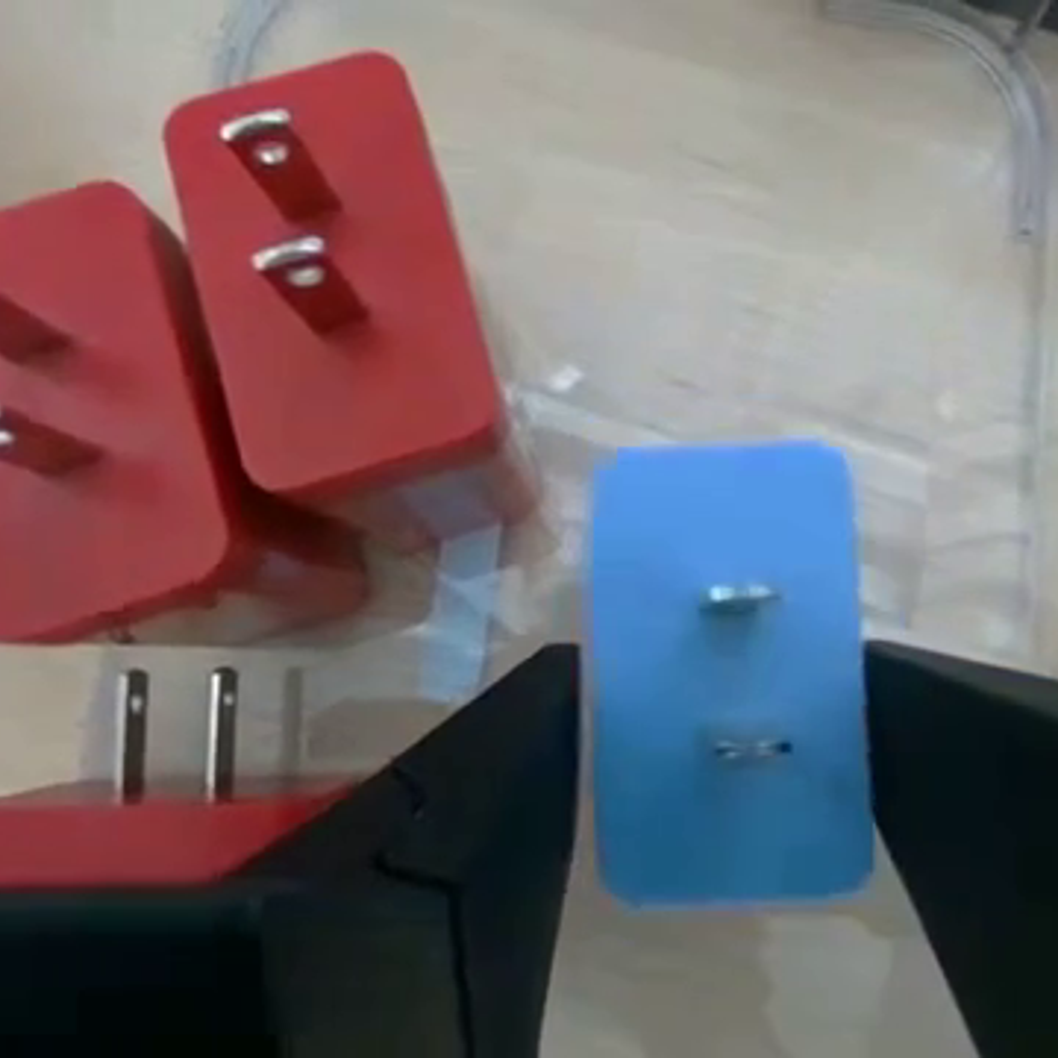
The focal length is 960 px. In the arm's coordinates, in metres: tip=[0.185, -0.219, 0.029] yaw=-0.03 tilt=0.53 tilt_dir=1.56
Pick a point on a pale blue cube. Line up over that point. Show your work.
Pale blue cube: pixel (721, 674)
Where the gripper would land: (732, 691)
Gap right in the image ≈ -0.003 m
Gap up in the image ≈ 0.002 m
Image right, in the arm's axes = (cos(yaw), sin(yaw)) = (cos(-0.03), sin(-0.03)) = (1.000, -0.030)
Image up, in the arm's axes = (-sin(yaw), cos(yaw)) = (0.030, 1.000)
Move = gap right · image right + gap up · image up = -0.003 · (1.000, -0.030) + 0.002 · (0.030, 1.000) = (-0.003, 0.002) m
Goal = tip + move = (0.185, -0.219) + (-0.003, 0.002) = (0.182, -0.217) m
Length of the move = √((-0.003)² + 0.002²) = 0.004 m
Lined up to begin with (within 0.02 m)? 0.004 < 0.02, so yes
